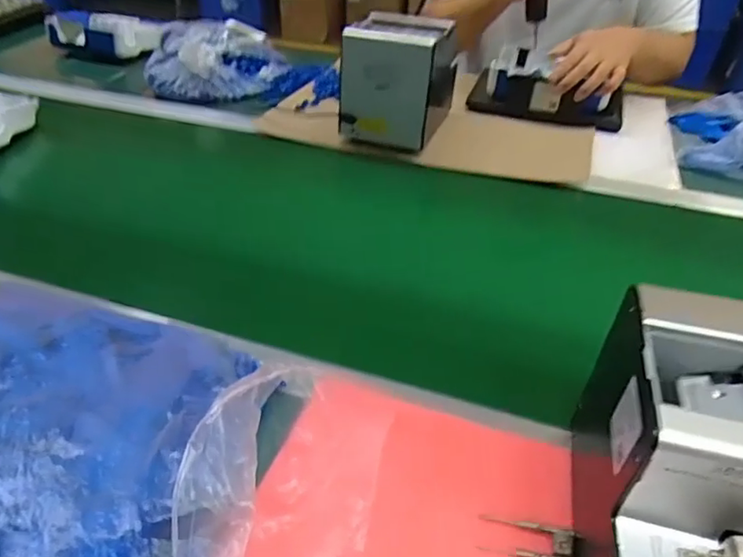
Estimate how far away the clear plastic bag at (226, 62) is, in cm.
98.8
